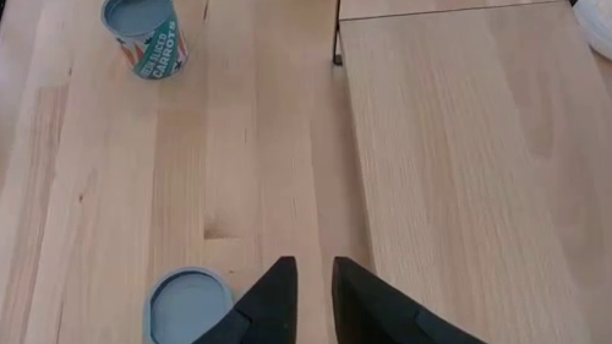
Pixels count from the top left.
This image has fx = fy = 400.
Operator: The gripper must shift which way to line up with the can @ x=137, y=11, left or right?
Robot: left
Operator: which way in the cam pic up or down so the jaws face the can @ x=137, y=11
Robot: up
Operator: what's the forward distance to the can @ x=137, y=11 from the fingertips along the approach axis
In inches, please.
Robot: 11.1
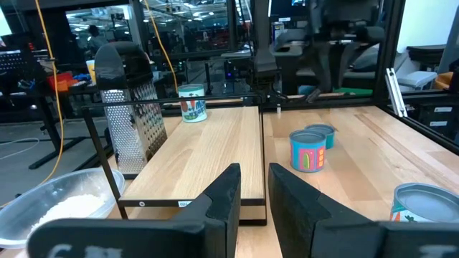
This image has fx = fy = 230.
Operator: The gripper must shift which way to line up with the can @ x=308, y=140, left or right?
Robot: right
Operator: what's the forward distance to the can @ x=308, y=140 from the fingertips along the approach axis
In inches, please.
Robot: 12.0
